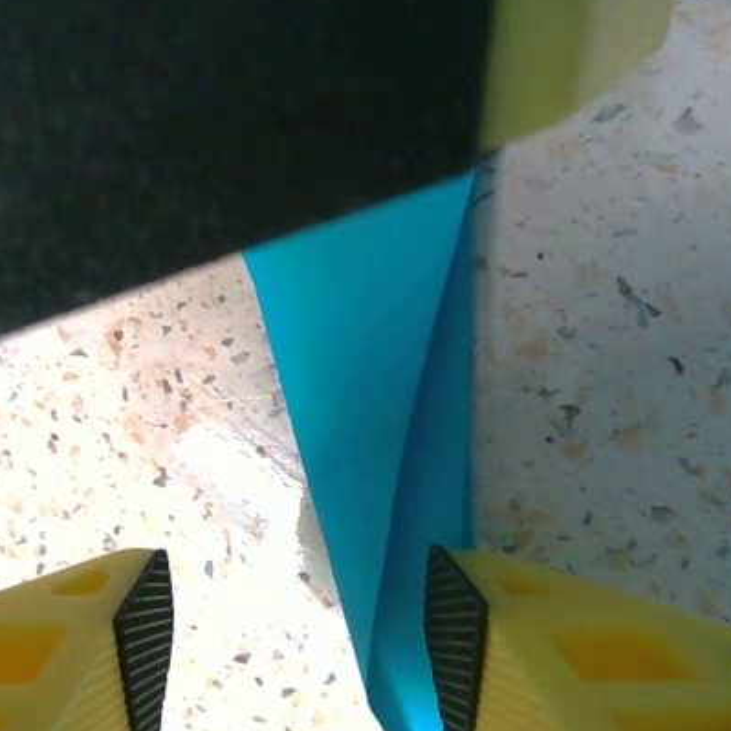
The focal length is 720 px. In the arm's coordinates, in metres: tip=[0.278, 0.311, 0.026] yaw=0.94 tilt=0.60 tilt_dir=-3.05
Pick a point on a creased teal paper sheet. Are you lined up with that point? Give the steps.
Creased teal paper sheet: pixel (365, 294)
Where the gripper would land if lowered straight down: (345, 543)
Offset right in the image ≈ 0.004 m
Offset up in the image ≈ 0.038 m
Image right, in the arm's axes = (cos(yaw), sin(yaw)) = (cos(0.94), sin(0.94)) = (0.590, 0.808)
Image up, in the arm's axes = (-sin(yaw), cos(yaw)) = (-0.808, 0.590)
Move = offset right × image right + offset up × image up = 0.004 × (0.590, 0.808) + 0.038 × (-0.808, 0.590) = (-0.028, 0.026) m
Goal = tip + move = (0.278, 0.311) + (-0.028, 0.026) = (0.250, 0.337) m
Length of the move = √((-0.028)² + 0.026²) = 0.038 m
Lined up (within 0.02 m)? 0.038 ≥ 0.02, so no
